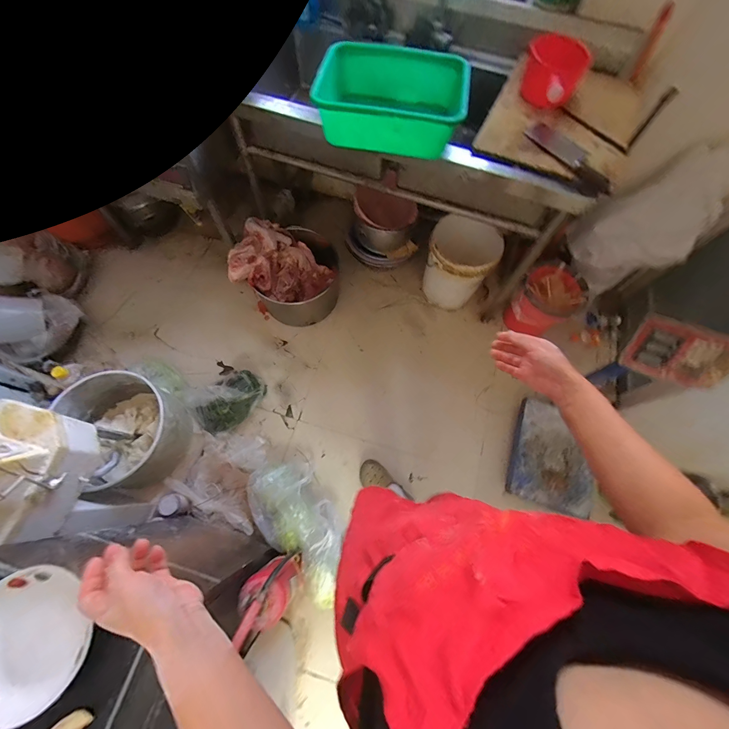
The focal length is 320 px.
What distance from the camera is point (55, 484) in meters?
0.703

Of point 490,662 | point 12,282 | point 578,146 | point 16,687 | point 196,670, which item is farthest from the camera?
point 12,282

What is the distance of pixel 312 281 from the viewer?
4.768 ft

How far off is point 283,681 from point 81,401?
3.403 feet

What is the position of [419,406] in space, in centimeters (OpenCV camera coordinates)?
(24.1, 18.7, 141.1)

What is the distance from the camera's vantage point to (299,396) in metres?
1.428

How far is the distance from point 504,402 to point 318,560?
3.113 feet

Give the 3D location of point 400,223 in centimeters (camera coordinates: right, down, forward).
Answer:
(17.0, -67.3, 152.6)

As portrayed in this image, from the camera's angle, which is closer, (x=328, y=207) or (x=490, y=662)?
(x=490, y=662)

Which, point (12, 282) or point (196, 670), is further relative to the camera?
point (12, 282)

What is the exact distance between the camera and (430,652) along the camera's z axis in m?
0.203

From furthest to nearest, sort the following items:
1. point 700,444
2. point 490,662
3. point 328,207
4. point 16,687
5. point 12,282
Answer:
point 328,207, point 12,282, point 700,444, point 16,687, point 490,662

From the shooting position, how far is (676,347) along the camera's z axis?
0.816m

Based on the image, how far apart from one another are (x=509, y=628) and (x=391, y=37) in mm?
1527

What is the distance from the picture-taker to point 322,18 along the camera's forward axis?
109.7cm

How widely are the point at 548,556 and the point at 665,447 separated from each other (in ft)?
5.179

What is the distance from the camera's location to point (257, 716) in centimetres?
29.3

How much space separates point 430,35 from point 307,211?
3.476ft

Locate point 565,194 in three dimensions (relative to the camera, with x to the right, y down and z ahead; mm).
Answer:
(537, -454, 857)

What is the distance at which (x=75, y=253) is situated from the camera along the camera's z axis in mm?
1507

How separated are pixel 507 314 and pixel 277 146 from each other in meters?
1.127

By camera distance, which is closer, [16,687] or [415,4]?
[16,687]

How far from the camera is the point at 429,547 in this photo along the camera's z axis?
1.032 ft
